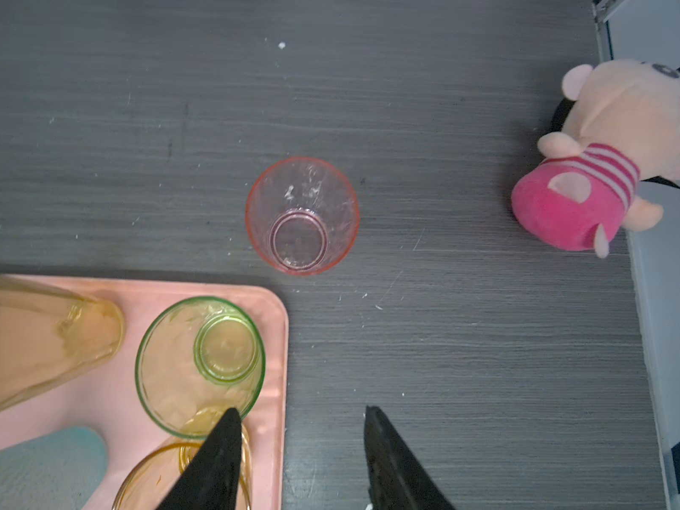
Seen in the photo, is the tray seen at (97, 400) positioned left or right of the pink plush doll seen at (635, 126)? left
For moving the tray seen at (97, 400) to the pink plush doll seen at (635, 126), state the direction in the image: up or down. up
